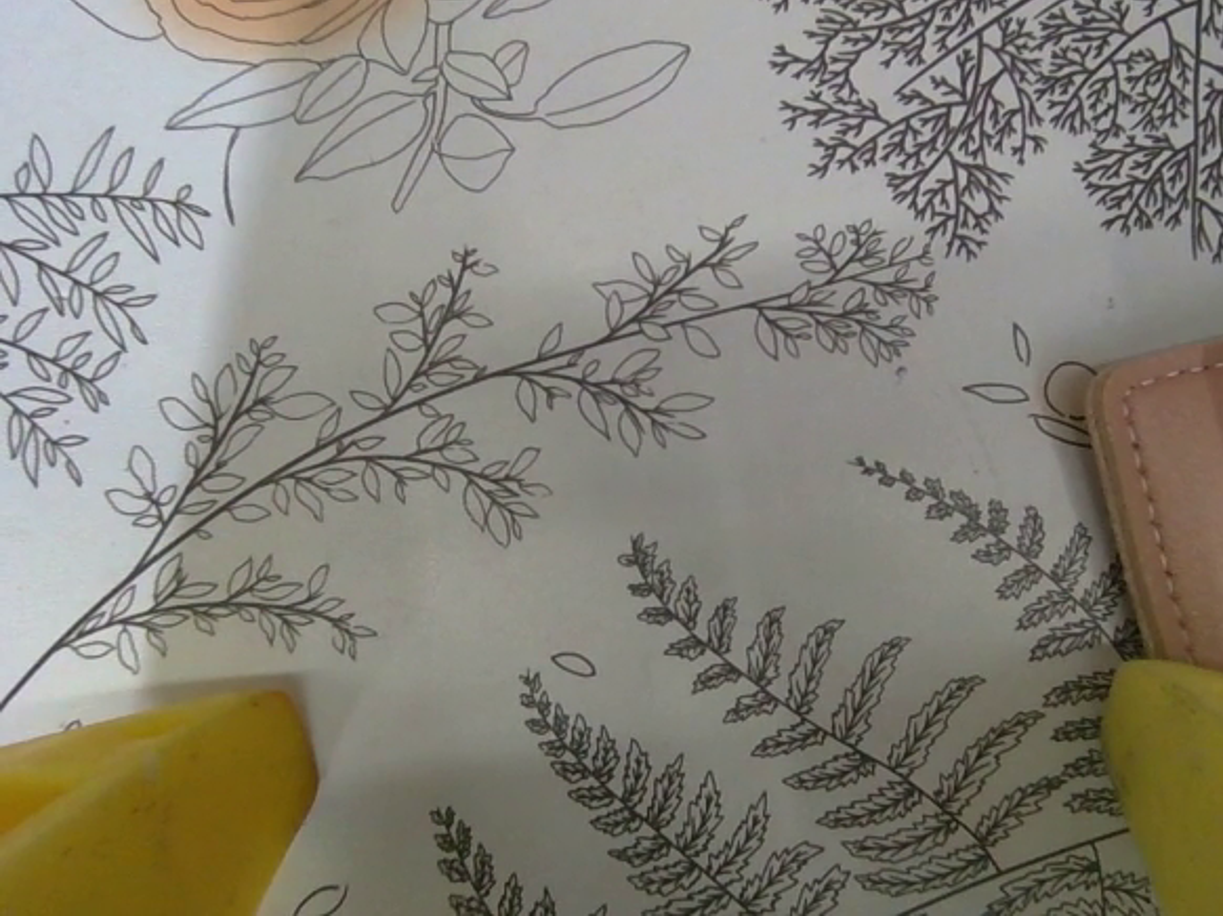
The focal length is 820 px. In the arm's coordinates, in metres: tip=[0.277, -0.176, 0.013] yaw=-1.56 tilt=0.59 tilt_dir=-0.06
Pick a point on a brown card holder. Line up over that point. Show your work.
Brown card holder: pixel (1215, 433)
Spot straight below the gripper: (694, 710)
Offset right in the image: about 0.060 m
Offset up in the image: about 0.030 m
Image right, in the arm's axes = (cos(yaw), sin(yaw)) = (cos(-1.56), sin(-1.56)) = (0.011, -1.000)
Image up, in the arm's axes = (-sin(yaw), cos(yaw)) = (1.000, 0.011)
Move = offset right * image right + offset up * image up = 0.060 * (0.011, -1.000) + 0.030 * (1.000, 0.011) = (0.031, -0.060) m
Target = tip + move = (0.277, -0.176) + (0.031, -0.060) = (0.308, -0.236) m
Distance to move = sqrt(0.031^2 + (-0.060)^2) = 0.068 m
Already lined up (within 0.02 m)? 0.068 >= 0.02, so no
